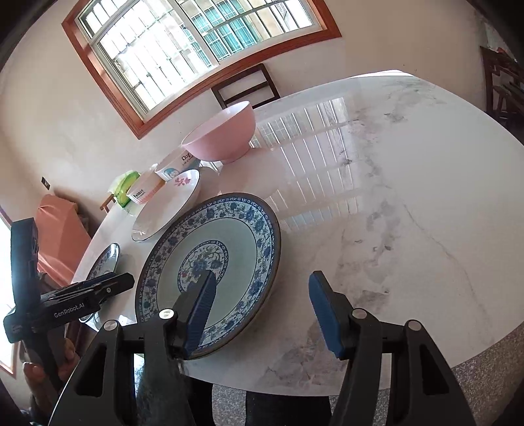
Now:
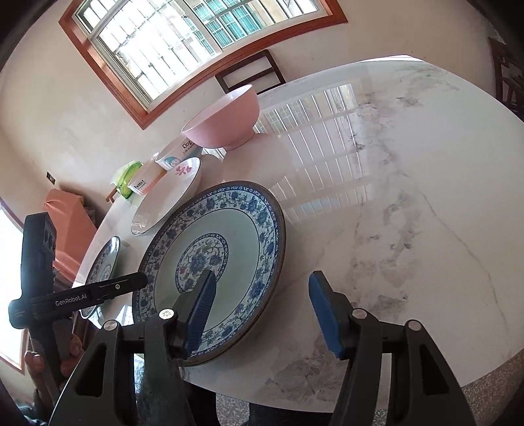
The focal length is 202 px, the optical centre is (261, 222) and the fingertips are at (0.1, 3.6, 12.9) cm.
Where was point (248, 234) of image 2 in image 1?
[247, 240]
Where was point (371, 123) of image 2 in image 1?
[359, 138]
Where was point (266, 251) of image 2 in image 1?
[263, 254]
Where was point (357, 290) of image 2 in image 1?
[343, 287]
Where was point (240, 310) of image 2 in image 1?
[240, 306]
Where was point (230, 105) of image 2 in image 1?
[229, 122]
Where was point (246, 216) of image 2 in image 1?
[244, 225]
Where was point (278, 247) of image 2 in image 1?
[274, 251]
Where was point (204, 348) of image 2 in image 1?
[208, 342]
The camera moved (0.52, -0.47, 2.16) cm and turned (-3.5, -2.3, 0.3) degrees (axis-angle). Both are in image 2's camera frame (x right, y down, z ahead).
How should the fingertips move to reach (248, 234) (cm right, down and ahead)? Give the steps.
Match in image 1: (247, 240)
Lens distortion: small
Corrected for the turn = (247, 240) rotated by (3.5, 2.3, -0.3) degrees = (255, 228)
Parallax in x = 255 - 248 = 7 px, too small to triangulate
Depth: about 18.3 cm
Right of the camera = (x - centre x) * depth / focal length = (248 - 261) * 18.3 / 202 = -1.2 cm
Down from the camera = (y - centre y) * depth / focal length = (234 - 222) * 18.3 / 202 = 1.1 cm
From the fingertips = (right, down, depth) - fingertips = (-1.2, 1.1, 18.3) - (0.1, 3.6, 12.9) = (-1.3, -2.5, 5.4) cm
Between the fingers? no
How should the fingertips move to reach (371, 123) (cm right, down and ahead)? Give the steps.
Match in image 1: (359, 138)
Lens distortion: too large to triangulate
Depth: about 20.9 cm
Right of the camera: about 14.2 cm
Down from the camera: about -12.8 cm
From the fingertips = (right, down, depth) - fingertips = (14.2, -12.8, 20.9) - (0.1, 3.6, 12.9) = (14.1, -16.4, 8.0) cm
Between the fingers? no
